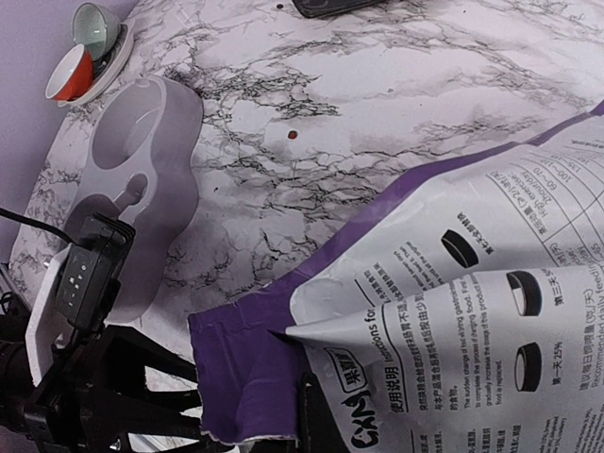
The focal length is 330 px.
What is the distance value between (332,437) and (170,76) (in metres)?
0.471

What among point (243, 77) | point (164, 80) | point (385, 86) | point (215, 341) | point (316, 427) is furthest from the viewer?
point (243, 77)

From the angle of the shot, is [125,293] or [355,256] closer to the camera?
[355,256]

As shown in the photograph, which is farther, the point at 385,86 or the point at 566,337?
the point at 385,86

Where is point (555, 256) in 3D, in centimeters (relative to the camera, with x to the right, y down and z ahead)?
(9.1, 1.1, 8.8)

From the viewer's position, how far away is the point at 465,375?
9.4 cm

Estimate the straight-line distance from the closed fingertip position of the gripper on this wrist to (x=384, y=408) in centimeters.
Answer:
4.4

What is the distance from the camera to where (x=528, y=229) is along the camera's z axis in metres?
0.093

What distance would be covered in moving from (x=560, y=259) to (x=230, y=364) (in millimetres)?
130

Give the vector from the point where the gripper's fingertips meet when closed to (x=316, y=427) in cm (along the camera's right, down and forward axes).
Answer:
(0.4, -0.3, -2.6)

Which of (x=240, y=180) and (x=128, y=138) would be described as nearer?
(x=240, y=180)

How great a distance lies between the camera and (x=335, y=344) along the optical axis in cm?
11.5

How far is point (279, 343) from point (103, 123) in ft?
1.283

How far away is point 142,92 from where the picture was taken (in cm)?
36.6

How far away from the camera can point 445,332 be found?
93 mm

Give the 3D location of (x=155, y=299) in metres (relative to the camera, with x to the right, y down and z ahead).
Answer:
(-0.147, 0.080, 0.317)

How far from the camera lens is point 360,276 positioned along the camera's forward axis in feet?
0.432

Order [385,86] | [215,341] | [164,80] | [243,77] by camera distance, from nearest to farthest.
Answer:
1. [215,341]
2. [385,86]
3. [164,80]
4. [243,77]

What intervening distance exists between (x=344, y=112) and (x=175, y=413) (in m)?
0.280

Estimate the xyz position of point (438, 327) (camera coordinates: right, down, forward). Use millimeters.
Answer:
(46, 33, 94)

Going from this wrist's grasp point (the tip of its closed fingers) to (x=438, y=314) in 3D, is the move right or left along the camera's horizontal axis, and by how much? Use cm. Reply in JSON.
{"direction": "right", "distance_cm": 4.5}

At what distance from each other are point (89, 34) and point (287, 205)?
0.570 metres

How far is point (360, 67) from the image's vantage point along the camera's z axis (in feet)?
1.008

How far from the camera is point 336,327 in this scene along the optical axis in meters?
0.113

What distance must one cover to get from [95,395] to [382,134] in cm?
28.6

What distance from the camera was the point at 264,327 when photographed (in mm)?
133

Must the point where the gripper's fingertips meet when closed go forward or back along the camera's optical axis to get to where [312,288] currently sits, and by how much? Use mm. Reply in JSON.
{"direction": "forward", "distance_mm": 44}
